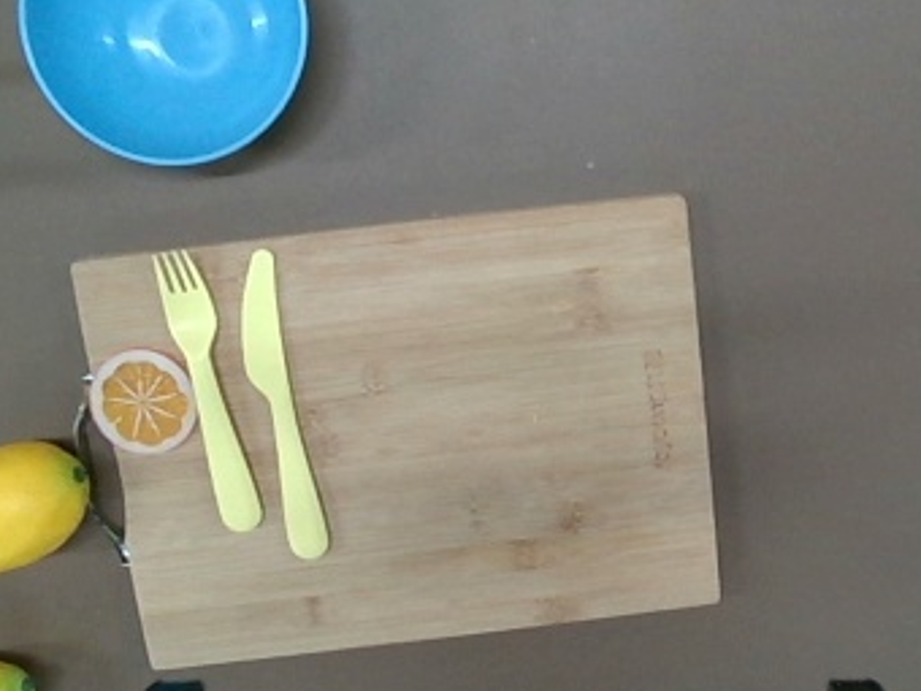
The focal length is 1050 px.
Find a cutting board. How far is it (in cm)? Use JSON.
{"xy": [497, 364], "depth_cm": 57.4}
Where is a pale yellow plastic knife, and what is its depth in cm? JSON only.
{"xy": [261, 321], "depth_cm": 56.0}
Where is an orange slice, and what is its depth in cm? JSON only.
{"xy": [139, 391], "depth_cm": 56.1}
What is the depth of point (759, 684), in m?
0.631
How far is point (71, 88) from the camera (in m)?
0.505
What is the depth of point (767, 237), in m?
0.584
